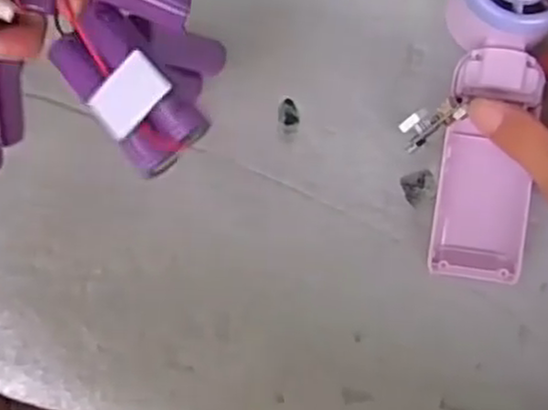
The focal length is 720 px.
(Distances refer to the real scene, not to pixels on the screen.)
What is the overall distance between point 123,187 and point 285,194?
0.080 m

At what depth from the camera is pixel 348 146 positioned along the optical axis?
0.357 meters

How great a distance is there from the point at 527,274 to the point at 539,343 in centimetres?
3.4

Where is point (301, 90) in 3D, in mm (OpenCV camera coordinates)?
(15, -59, 367)

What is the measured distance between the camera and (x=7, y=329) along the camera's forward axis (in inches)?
14.20

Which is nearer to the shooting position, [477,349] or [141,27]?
[141,27]

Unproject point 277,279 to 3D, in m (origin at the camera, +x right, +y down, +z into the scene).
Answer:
(0.003, 0.036, 0.345)

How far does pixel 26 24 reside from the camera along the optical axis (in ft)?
0.957

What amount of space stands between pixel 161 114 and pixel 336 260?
115 mm

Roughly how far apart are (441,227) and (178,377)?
14.2 cm

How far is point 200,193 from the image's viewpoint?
35.5 cm

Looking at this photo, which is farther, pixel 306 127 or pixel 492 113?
pixel 306 127

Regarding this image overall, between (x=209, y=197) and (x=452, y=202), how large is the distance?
11.8 cm

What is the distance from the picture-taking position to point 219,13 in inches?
14.78

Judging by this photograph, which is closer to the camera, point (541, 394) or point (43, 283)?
point (541, 394)

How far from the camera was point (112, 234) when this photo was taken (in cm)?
35.9

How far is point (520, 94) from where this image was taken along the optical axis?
32.2 centimetres

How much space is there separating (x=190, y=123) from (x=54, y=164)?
4.31 inches

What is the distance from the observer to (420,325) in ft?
1.108

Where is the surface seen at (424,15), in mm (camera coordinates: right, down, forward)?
(78, -97, 361)

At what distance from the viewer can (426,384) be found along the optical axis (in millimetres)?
330
